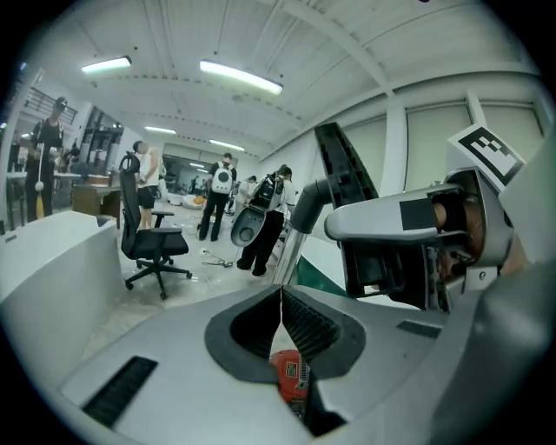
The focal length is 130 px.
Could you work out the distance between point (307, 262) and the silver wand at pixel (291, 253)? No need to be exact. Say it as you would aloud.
ninety centimetres
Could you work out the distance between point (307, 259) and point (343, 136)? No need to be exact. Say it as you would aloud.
ninety-eight centimetres
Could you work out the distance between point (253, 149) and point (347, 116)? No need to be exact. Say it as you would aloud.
three hundred sixty-six centimetres
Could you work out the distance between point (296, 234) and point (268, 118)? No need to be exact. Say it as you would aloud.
three hundred fifty-one centimetres
